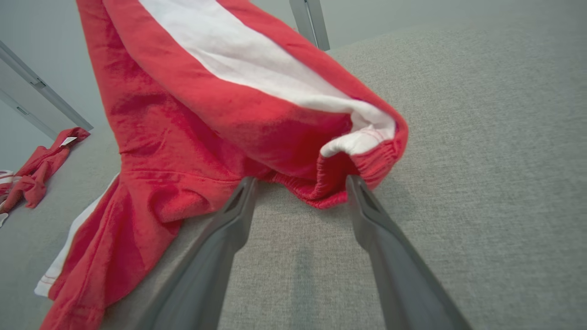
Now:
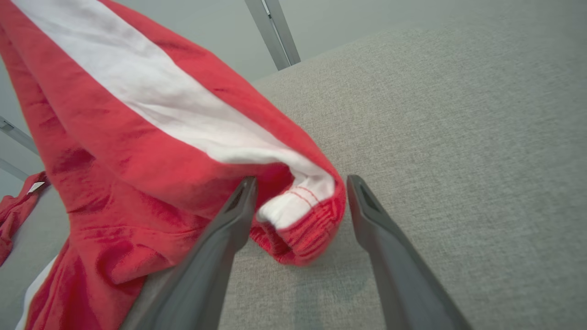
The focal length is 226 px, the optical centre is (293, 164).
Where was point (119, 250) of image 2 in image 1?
[167, 193]
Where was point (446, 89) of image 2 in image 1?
[481, 83]
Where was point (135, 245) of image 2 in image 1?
[181, 190]
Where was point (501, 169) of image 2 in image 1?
[527, 156]
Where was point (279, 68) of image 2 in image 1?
hidden
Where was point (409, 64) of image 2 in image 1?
[446, 58]
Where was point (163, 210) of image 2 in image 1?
[210, 160]
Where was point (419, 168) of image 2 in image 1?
[449, 149]
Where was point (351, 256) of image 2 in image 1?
hidden
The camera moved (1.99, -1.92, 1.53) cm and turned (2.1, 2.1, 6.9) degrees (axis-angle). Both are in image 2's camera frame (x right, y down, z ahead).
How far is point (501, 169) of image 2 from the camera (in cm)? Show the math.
In image 1: (527, 156)
Lens distortion: too large to triangulate
Estimated depth: about 12.1 cm
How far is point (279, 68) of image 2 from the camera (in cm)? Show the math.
In image 1: hidden, so can't triangulate
Estimated depth: about 64.1 cm
